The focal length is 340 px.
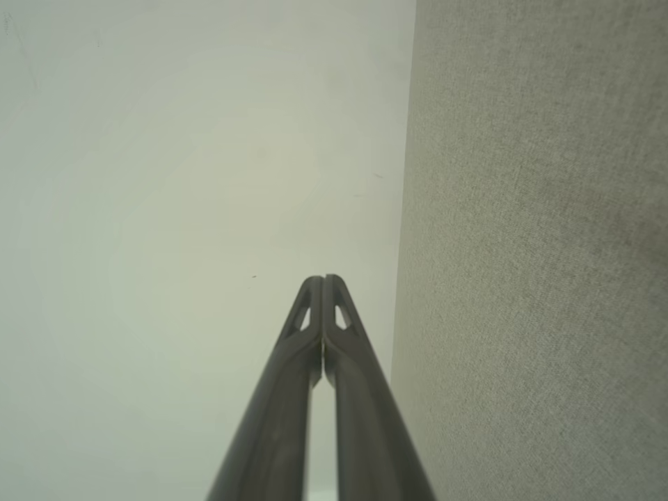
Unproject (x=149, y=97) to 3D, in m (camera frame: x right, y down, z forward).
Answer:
(-0.214, -0.177, 0.407)

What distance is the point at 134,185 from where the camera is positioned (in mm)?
422

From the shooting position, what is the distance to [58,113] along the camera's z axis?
0.403m

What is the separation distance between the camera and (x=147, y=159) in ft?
1.367

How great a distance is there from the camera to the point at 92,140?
0.407 meters

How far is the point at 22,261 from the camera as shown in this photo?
42.9 cm

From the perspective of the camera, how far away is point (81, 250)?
439mm

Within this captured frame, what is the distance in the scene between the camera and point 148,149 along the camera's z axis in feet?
1.363

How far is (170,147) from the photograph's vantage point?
417 mm

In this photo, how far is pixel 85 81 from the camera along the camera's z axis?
0.398 meters

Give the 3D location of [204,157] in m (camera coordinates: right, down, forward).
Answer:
(-0.156, -0.112, 0.425)
